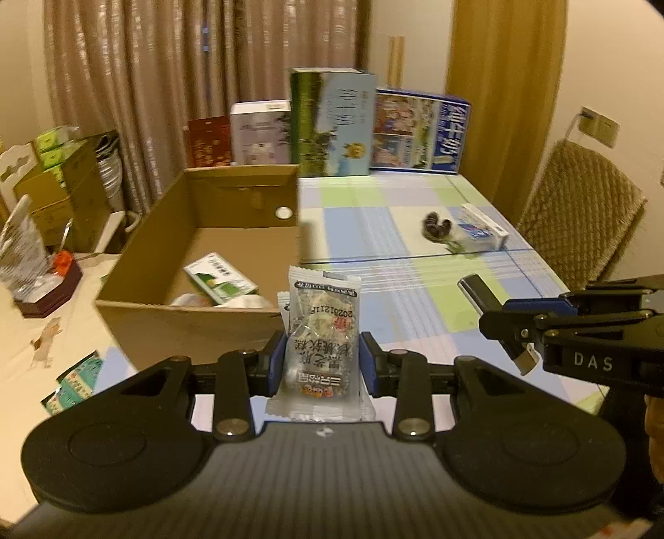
**Looking at this photo, what's the depth of the woven chair at (581, 216)? Answer in a sentence.**
It's roughly 75.8 cm from the lens.

**Quick one: depth of the open cardboard box at (186, 327)? Answer in a sentence.**
I'd estimate 27.1 cm.

**what is distance of point (152, 194) to the camera
Tell me briefly.**
Somewhere near 160.9 cm.

